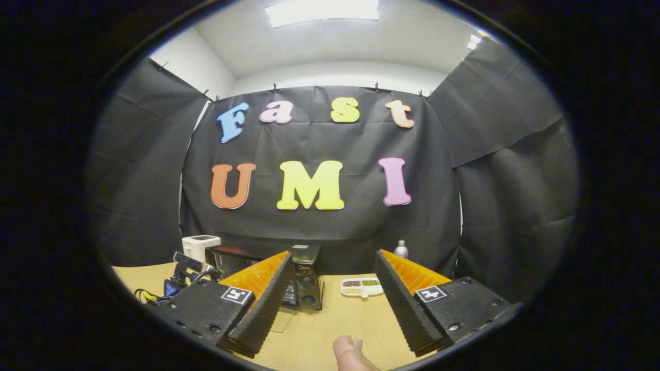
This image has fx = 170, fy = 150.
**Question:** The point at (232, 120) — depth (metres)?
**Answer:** 0.881 metres

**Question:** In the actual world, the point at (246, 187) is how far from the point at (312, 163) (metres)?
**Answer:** 0.397 metres

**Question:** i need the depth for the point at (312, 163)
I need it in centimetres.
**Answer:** 87.8 centimetres

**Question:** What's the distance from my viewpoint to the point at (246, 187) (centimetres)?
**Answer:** 82.3 centimetres

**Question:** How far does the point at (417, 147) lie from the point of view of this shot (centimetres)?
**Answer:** 88.3 centimetres

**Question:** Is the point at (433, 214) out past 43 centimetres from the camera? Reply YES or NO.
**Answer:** YES

